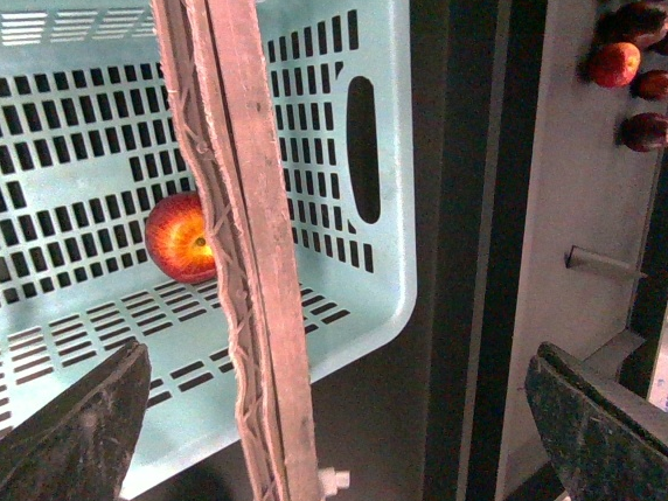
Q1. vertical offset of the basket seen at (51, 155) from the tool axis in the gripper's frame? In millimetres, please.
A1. 47 mm down

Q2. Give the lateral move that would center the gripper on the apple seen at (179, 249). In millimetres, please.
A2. 108 mm left

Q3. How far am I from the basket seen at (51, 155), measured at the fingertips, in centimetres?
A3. 34.5 cm

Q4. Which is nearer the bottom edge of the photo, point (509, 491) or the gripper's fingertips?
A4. point (509, 491)

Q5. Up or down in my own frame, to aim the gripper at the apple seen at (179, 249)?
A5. down

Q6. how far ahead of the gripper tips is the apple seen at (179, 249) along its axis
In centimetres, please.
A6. 26.7 cm

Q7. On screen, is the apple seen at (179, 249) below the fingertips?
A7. no

